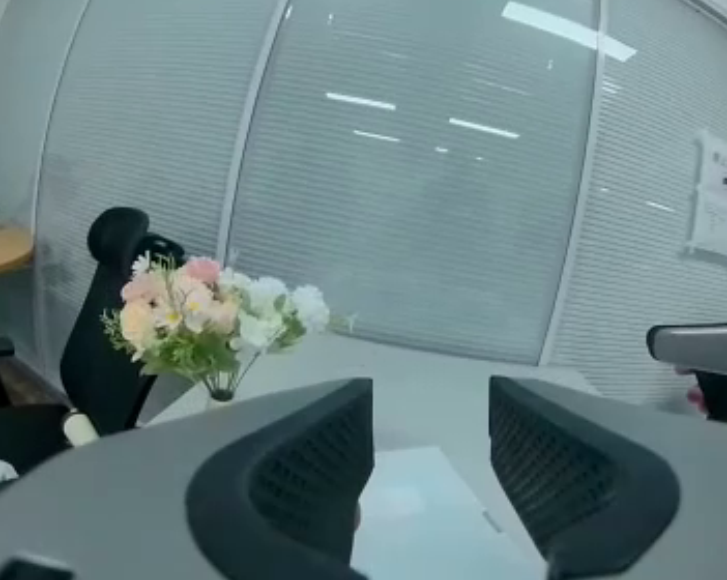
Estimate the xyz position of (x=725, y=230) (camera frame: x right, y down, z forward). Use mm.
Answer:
(1485, -171, 759)

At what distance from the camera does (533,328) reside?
0.972 m

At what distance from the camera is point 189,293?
1.086 feet

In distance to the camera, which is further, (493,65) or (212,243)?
(212,243)

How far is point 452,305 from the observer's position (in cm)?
99.0

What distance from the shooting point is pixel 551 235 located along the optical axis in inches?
34.91

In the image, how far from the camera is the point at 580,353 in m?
0.969

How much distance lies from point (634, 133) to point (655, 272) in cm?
53.7

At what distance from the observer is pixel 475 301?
3.204ft

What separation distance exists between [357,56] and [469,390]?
1.058 meters

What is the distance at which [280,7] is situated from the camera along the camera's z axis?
0.818 m

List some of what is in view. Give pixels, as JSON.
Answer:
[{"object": "folder", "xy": [423, 543]}]

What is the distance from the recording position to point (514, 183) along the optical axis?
0.865m

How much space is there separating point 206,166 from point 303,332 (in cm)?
86.2

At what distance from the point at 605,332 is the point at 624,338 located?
0.328 ft

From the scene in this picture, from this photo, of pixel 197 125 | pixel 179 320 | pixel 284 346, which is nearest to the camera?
pixel 179 320

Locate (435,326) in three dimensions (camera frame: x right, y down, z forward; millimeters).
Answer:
(231, 122, 1015)

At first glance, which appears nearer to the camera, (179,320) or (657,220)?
(179,320)
